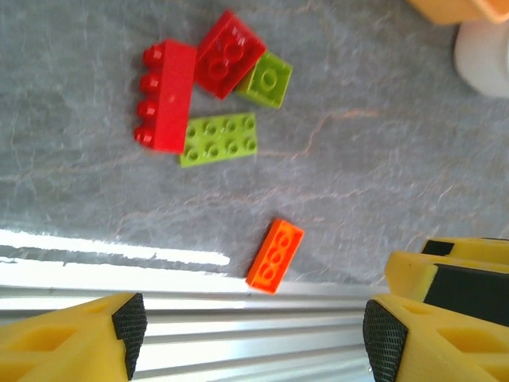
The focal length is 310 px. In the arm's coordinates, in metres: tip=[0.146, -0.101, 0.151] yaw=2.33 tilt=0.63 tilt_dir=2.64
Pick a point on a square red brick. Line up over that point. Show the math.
Square red brick: pixel (229, 54)
Spot straight below the gripper: (132, 197)
Error right in the picture ≈ 0.068 m
Error up in the picture ≈ 0.091 m
Picture right, in the arm's axes = (cos(yaw), sin(yaw)) = (cos(2.33), sin(2.33)) = (-0.688, 0.725)
Picture up, in the arm's axes = (-sin(yaw), cos(yaw)) = (-0.725, -0.688)
Move = error right × picture right + error up × picture up = 0.068 × (-0.688, 0.725) + 0.091 × (-0.725, -0.688) = (-0.113, -0.013) m
Goal = tip + move = (0.146, -0.101) + (-0.113, -0.013) = (0.033, -0.114) m
Distance to move = √((-0.113)² + (-0.013)²) = 0.114 m
Lined up already (within 0.02 m)? 0.114 ≥ 0.02, so no
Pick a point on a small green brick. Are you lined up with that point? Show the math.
Small green brick: pixel (268, 79)
Spot straight below the gripper: (132, 197)
Error right in the picture ≈ 0.102 m
Error up in the picture ≈ 0.076 m
Picture right, in the arm's axes = (cos(yaw), sin(yaw)) = (cos(2.33), sin(2.33)) = (-0.688, 0.725)
Picture up, in the arm's axes = (-sin(yaw), cos(yaw)) = (-0.725, -0.688)
Move = error right × picture right + error up × picture up = 0.102 × (-0.688, 0.725) + 0.076 × (-0.725, -0.688) = (-0.125, 0.022) m
Goal = tip + move = (0.146, -0.101) + (-0.125, 0.022) = (0.021, -0.079) m
Distance to move = √((-0.125)² + 0.022²) = 0.127 m
Lined up (within 0.02 m)? 0.127 ≥ 0.02, so no
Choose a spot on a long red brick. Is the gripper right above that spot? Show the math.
Long red brick: pixel (168, 96)
Spot straight below the gripper: (132, 197)
Error right in the picture ≈ 0.020 m
Error up in the picture ≈ 0.065 m
Picture right, in the arm's axes = (cos(yaw), sin(yaw)) = (cos(2.33), sin(2.33)) = (-0.688, 0.725)
Picture up, in the arm's axes = (-sin(yaw), cos(yaw)) = (-0.725, -0.688)
Move = error right × picture right + error up × picture up = 0.020 × (-0.688, 0.725) + 0.065 × (-0.725, -0.688) = (-0.061, -0.030) m
Goal = tip + move = (0.146, -0.101) + (-0.061, -0.030) = (0.085, -0.131) m
Distance to move = √((-0.061)² + (-0.030)²) = 0.068 m
Lined up (within 0.02 m)? 0.068 ≥ 0.02, so no
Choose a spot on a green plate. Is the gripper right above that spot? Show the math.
Green plate: pixel (219, 140)
Spot straight below the gripper: (132, 197)
Error right in the picture ≈ 0.063 m
Error up in the picture ≈ 0.034 m
Picture right, in the arm's axes = (cos(yaw), sin(yaw)) = (cos(2.33), sin(2.33)) = (-0.688, 0.725)
Picture up, in the arm's axes = (-sin(yaw), cos(yaw)) = (-0.725, -0.688)
Move = error right × picture right + error up × picture up = 0.063 × (-0.688, 0.725) + 0.034 × (-0.725, -0.688) = (-0.068, 0.022) m
Goal = tip + move = (0.146, -0.101) + (-0.068, 0.022) = (0.078, -0.079) m
Distance to move = √((-0.068)² + 0.022²) = 0.071 m
Lined up (within 0.02 m)? 0.071 ≥ 0.02, so no
